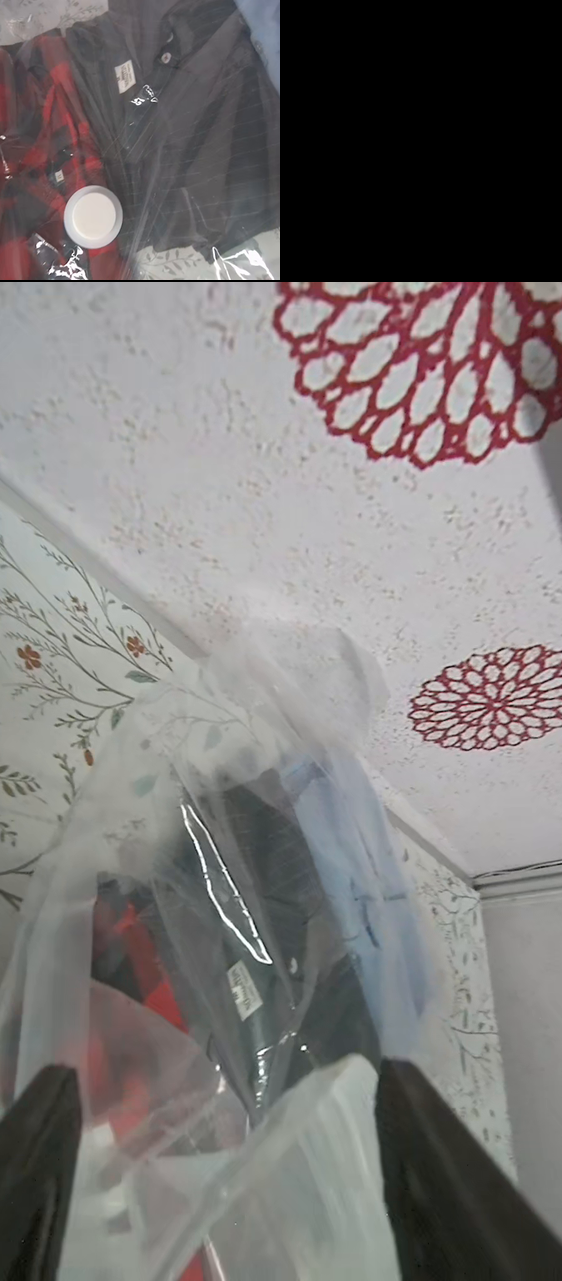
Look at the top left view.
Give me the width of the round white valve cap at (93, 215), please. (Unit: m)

approximately 0.053 metres

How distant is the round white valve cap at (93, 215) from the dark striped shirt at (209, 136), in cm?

approximately 12.9 centimetres

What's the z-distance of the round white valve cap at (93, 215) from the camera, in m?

approximately 0.256 metres

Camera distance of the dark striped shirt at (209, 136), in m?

approximately 0.271 metres

